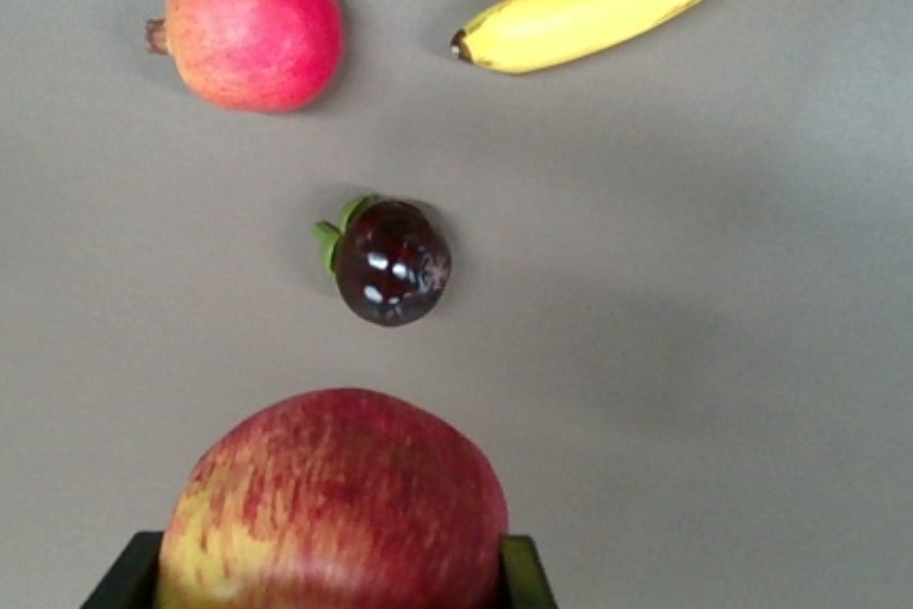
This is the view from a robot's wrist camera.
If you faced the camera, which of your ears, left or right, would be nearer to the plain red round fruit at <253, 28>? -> Right.
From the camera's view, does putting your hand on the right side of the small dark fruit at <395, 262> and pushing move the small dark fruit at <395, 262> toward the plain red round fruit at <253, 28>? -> Yes.
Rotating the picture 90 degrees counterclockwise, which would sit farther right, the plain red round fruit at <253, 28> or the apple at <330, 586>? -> The apple.
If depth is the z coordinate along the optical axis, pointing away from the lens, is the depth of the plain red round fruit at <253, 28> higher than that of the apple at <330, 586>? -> Yes.
